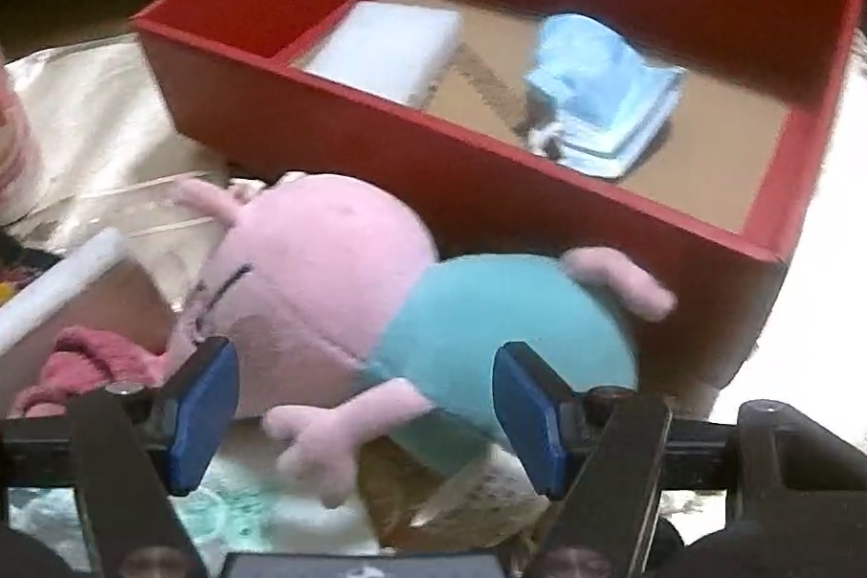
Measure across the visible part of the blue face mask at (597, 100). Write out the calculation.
True span ≈ 6.2 cm
Endpoints: (530, 70), (663, 130)
Span in pixels = √((663 − 530)² + (130 − 70)²) = 146 px
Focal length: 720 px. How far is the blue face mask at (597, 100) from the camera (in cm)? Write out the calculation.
Distance = focal length × true span / span in pixels = 720 × 6.2 / 146 = 30.6 cm
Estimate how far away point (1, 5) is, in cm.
107.5
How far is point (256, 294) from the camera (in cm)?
20.0
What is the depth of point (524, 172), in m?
0.204
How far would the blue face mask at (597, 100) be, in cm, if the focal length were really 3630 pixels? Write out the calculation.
Distance = focal length × true span / span in pixels = 3630 × 6.2 / 146 = 154.2 cm
